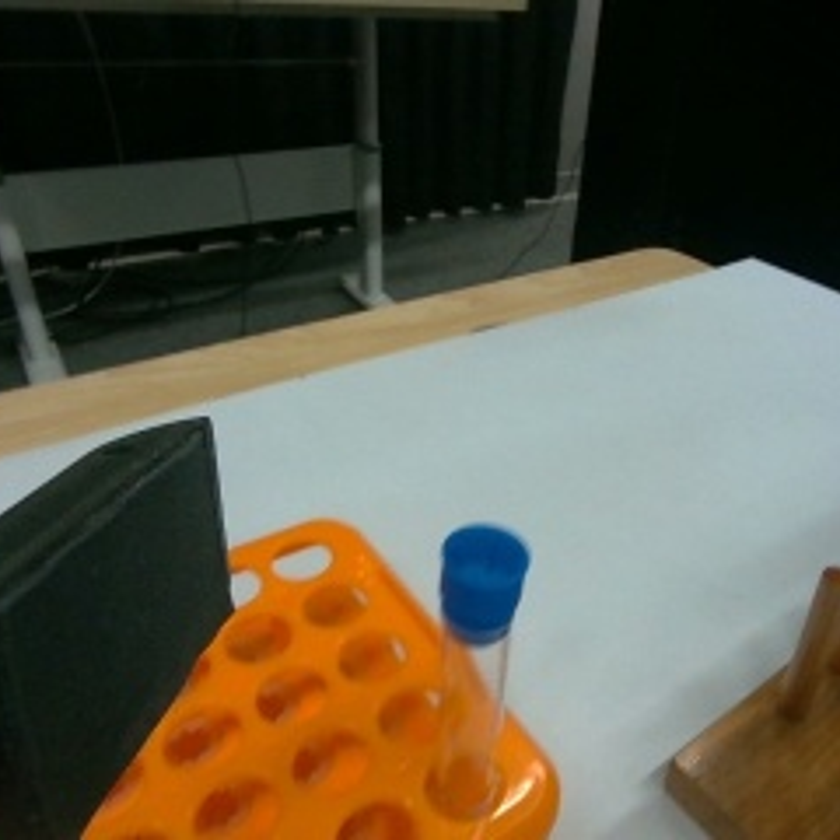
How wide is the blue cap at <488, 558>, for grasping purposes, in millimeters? 14 millimeters
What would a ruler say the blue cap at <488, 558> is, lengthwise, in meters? 0.021 meters
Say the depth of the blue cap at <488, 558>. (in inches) 5.5 inches
